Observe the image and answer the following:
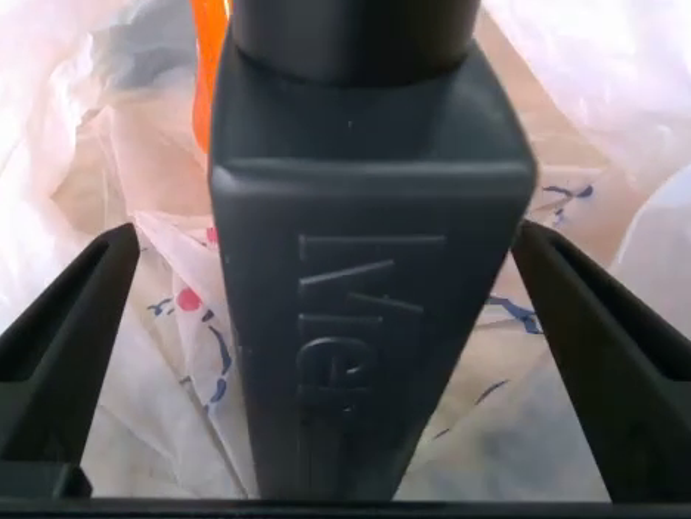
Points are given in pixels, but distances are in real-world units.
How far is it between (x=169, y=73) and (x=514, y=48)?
15.3cm

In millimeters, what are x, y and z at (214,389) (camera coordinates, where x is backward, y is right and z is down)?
(-131, -36, 36)

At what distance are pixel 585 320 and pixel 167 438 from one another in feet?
0.328

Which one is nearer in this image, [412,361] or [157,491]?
[412,361]

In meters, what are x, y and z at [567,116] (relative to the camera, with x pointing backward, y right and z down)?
(-0.182, 0.079, -0.051)

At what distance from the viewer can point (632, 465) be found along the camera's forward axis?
3.35 inches

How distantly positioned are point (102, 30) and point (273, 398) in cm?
18.4

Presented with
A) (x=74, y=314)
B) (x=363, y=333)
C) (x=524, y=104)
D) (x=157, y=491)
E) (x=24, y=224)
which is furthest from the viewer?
(x=524, y=104)

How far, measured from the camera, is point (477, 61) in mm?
59

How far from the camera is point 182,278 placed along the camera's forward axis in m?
0.158

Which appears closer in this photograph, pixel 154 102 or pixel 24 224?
pixel 24 224

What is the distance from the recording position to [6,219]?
151mm

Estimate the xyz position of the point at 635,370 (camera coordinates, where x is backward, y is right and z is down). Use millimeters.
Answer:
(-85, 47, 18)

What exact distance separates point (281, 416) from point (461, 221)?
0.140ft

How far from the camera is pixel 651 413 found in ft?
0.266

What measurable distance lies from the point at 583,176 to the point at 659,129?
0.026m

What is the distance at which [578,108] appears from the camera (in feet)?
0.577

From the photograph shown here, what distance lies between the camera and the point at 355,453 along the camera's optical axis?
0.085 metres

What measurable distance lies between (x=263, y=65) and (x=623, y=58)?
0.146 metres

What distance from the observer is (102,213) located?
17.5 cm

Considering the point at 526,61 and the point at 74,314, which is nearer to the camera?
the point at 74,314

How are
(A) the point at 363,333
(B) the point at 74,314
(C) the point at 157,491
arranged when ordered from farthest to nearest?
(C) the point at 157,491
(B) the point at 74,314
(A) the point at 363,333

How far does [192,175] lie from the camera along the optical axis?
194 millimetres
